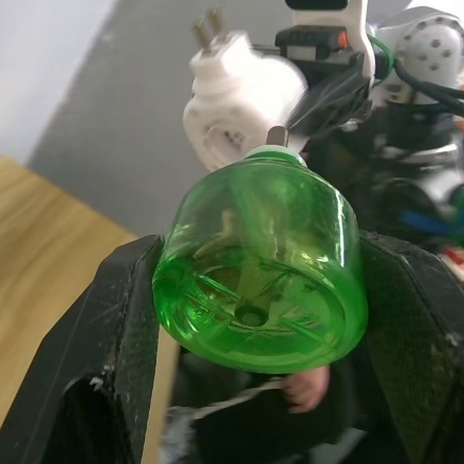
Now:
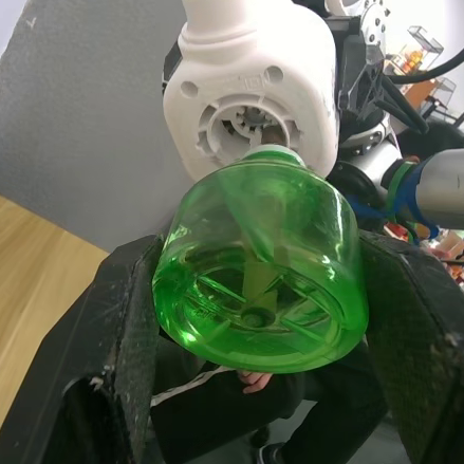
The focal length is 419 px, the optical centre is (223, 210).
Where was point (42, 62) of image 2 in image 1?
[113, 75]
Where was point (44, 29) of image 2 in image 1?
[117, 43]
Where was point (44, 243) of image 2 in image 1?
[111, 244]
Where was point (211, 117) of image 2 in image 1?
moved
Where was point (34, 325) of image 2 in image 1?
hidden
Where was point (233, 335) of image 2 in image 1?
on the gripper
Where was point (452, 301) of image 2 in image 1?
on the gripper
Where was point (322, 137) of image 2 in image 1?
moved
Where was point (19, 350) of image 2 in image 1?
hidden
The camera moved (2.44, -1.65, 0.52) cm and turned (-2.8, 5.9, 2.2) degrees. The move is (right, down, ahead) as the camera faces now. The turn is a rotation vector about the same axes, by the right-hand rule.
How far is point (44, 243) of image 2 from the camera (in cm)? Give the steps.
In image 1: (111, 244)
Lens distortion: small
With the camera's turn undone = (111, 244) rotated by (2.8, -5.9, -2.2) degrees = (65, 229)
Disparity in x = 65 - 44 = 21 px
Pixels from centre = 65 - 223 = -158 px
Depth = (focal length × move right - pixels from centre × move ahead) / disparity = (419 × 2.44 - (-158) × 0.52) / 21 = (1022.36 - (-82.16)) / 21 = 1104.52 / 21 = 52.6 cm
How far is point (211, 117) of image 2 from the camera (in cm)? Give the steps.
In image 1: it moved, so can't triangulate
Depth ≈ 12.5 cm
